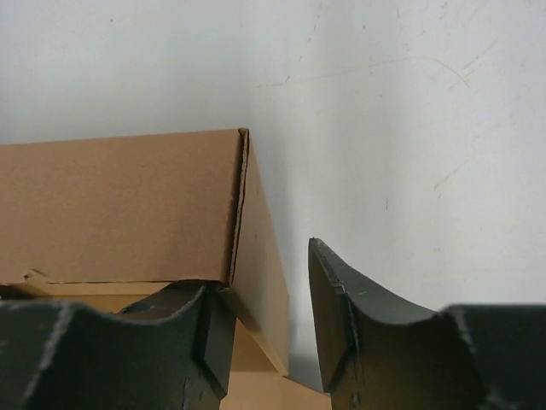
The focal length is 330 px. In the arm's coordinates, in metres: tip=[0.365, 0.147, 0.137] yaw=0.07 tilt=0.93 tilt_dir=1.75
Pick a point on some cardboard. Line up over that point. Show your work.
Cardboard: pixel (111, 218)
Spot straight below the gripper: (295, 232)
Gap right in the image ≈ -0.046 m
Gap up in the image ≈ 0.011 m
Image right, in the arm's axes = (cos(yaw), sin(yaw)) = (cos(0.07), sin(0.07)) = (0.998, 0.070)
Image up, in the arm's axes = (-sin(yaw), cos(yaw)) = (-0.070, 0.998)
Move = gap right * image right + gap up * image up = -0.046 * (0.998, 0.070) + 0.011 * (-0.070, 0.998) = (-0.047, 0.008) m
New position = tip + move = (0.365, 0.147) + (-0.047, 0.008) = (0.318, 0.155) m
Length of the move = sqrt((-0.047)^2 + 0.008^2) = 0.048 m
Lined up before the move (within 0.02 m)? 0.048 >= 0.02, so no
